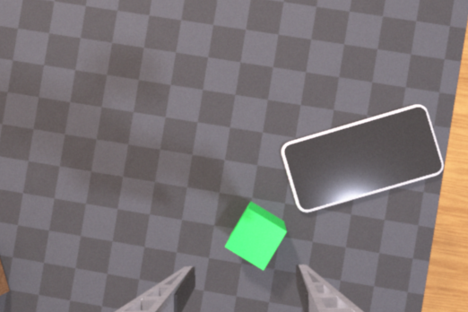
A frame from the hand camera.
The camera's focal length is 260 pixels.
forward distance from the jaw tips along the gripper's axis to the block near x=256, y=236 (cm): 8
gripper approach distance the phone (cm): 11
fingertip centering move for the phone (cm; count left and down as positive): -11, -7
the surface at x=333, y=204 left or right of hand: right
Tool tip up/down in camera frame to the surface at x=382, y=200: up
TCP correction for the surface at x=31, y=310 (cm; count left and down as positive): 23, 9
gripper approach offset of the surface at x=382, y=200 (cm): 12
